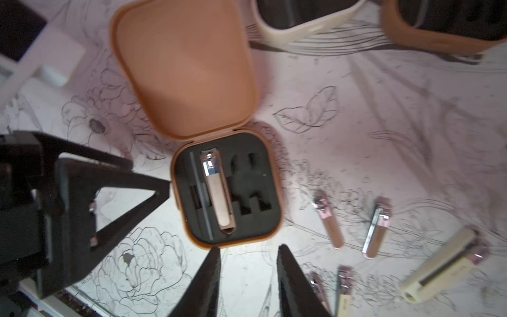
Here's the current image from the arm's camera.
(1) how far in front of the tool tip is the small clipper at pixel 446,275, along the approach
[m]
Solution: 0.040 m.
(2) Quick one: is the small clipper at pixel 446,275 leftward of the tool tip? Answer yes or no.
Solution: No.
